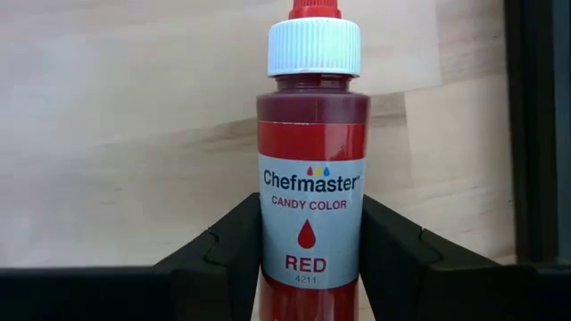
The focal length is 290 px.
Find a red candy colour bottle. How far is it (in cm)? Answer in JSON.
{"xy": [312, 151], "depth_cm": 8.5}
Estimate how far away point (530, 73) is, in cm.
13.1
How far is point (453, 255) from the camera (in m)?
0.062
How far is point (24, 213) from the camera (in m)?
0.138
